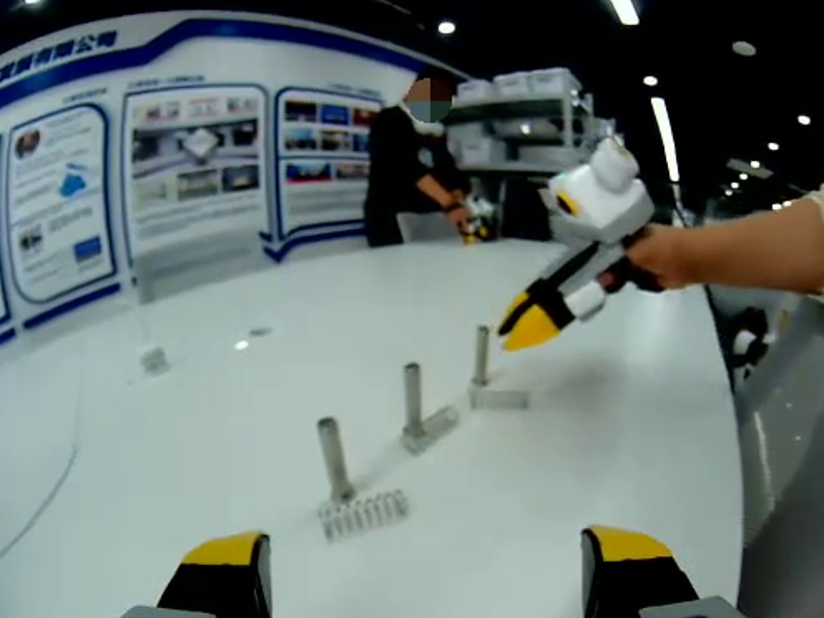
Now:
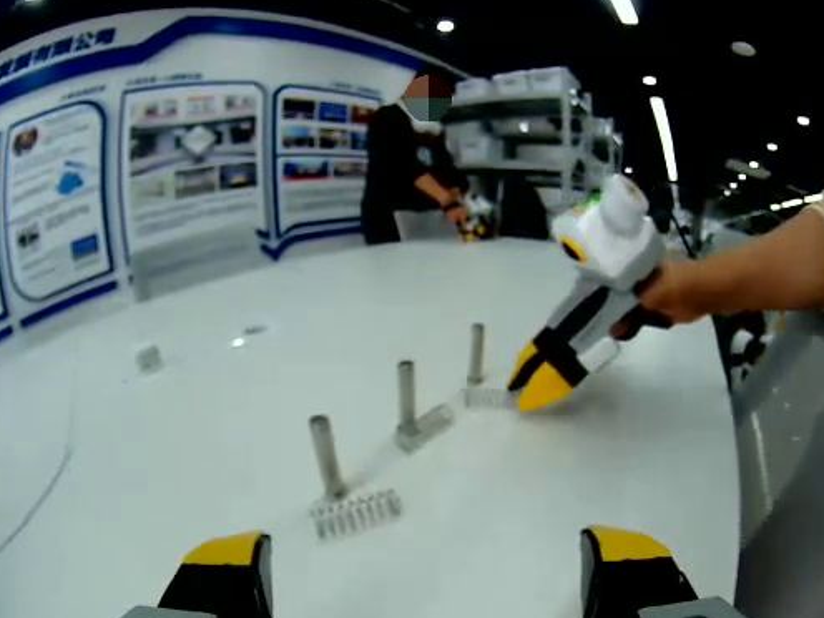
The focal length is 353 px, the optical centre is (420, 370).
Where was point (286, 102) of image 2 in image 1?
[288, 104]
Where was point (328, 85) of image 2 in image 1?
[329, 87]
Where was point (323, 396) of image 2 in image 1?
[327, 396]
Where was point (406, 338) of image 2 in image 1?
[409, 339]
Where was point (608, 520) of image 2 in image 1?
[610, 521]
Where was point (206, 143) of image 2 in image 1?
[209, 146]
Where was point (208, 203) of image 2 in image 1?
[211, 205]
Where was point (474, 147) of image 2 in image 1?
[476, 148]
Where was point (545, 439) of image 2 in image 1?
[550, 440]
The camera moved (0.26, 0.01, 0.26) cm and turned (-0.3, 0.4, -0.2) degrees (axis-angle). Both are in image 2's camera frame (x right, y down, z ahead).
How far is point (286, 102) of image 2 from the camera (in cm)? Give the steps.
In image 1: (288, 104)
Lens distortion: too large to triangulate
Depth ~ 173.6 cm
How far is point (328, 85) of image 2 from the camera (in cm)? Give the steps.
In image 1: (329, 87)
Lens distortion: too large to triangulate
Depth ~ 188.4 cm
